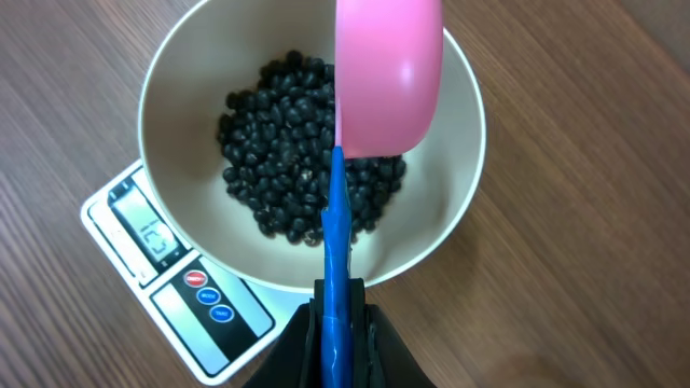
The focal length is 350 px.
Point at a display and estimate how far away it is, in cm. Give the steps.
Position in the image: (156, 240)
Endpoints: (123, 196), (168, 253)
Size in the image = sqrt((168 - 123)^2 + (253 - 196)^2) = 73 px
Actual size: about 5.1 cm
Distance = focal length * actual size / size in the image = 350 * 5.1 / 73 = 24.5 cm
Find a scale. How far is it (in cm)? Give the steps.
Position in the image: (221, 316)
Endpoints: (119, 174), (262, 348)
Size in the image = sqrt((262 - 119)^2 + (348 - 174)^2) = 225 px
Actual size: about 15.3 cm
Distance = focal length * actual size / size in the image = 350 * 15.3 / 225 = 23.8 cm
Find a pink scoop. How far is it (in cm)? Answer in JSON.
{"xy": [389, 30], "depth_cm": 10.9}
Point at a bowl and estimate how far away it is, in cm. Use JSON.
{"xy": [235, 33], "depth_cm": 19.8}
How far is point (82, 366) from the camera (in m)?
0.231
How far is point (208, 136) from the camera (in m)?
0.213
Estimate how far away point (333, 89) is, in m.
0.221
